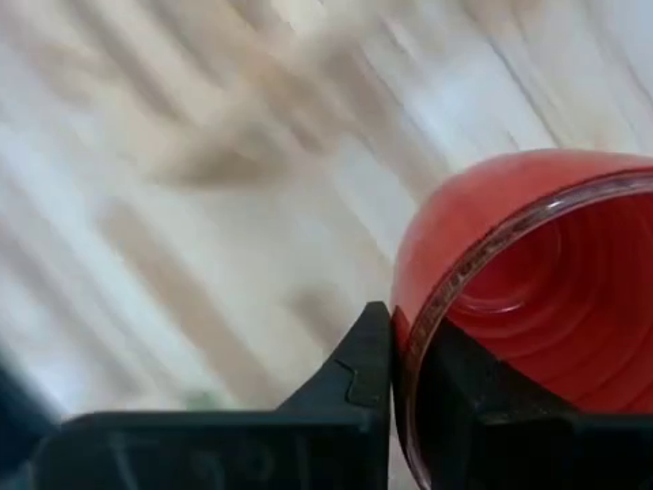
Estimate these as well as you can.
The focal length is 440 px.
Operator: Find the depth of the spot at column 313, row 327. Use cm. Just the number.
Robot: 28.8
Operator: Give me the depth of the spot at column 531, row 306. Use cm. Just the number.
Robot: 14.9
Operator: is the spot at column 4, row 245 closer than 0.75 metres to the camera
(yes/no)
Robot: Yes
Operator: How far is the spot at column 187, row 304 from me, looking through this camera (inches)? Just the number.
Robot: 11.6
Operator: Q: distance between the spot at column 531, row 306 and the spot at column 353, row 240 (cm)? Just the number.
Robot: 14.5
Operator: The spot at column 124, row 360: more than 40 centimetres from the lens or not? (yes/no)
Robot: No
